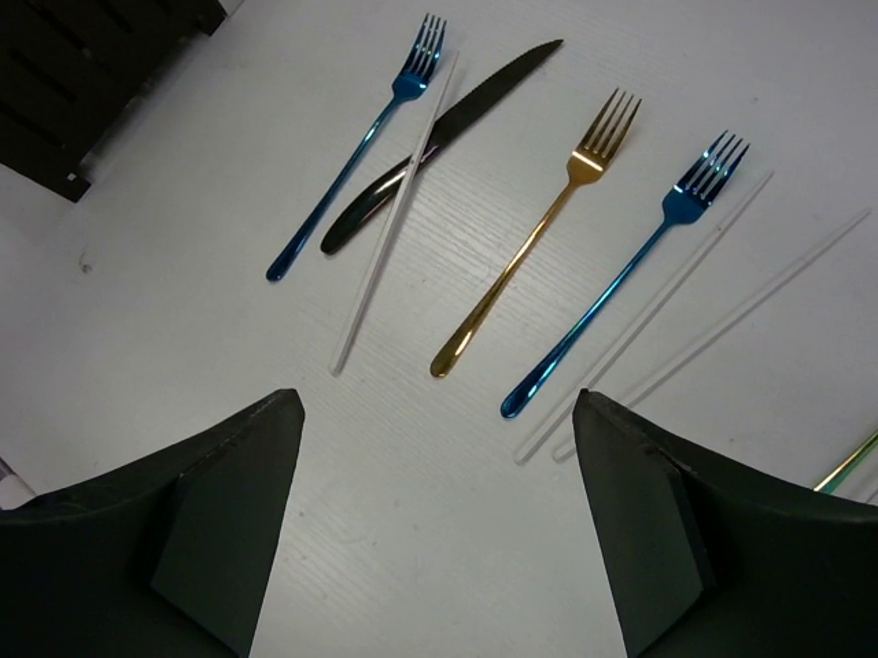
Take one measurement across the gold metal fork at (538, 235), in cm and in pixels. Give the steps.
Real size ≈ 21.0 cm
Edge pixels: (446, 374), (632, 96)
Size in pixels = √((632 - 446)² + (374 - 96)²) = 334 px
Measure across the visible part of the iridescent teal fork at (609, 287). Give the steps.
Real size ≈ 21.1 cm
Edge pixels: (501, 410), (741, 140)
Size in pixels = √((741 - 501)² + (410 - 140)²) = 361 px
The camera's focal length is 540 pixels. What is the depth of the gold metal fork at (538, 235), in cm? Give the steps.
Depth = focal length · real size / size in pixels = 540 · 21.0 / 334 = 34.0 cm
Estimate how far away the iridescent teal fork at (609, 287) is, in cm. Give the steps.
Depth = focal length · real size / size in pixels = 540 · 21.1 / 361 = 31.6 cm
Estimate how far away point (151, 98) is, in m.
0.418
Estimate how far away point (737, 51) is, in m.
0.343
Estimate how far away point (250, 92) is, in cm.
40.4
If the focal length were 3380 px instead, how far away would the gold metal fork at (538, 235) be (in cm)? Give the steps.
Depth = focal length · real size / size in pixels = 3380 · 21.0 / 334 = 212.5 cm
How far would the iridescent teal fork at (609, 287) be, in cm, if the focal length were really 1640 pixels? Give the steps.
Depth = focal length · real size / size in pixels = 1640 · 21.1 / 361 = 95.9 cm
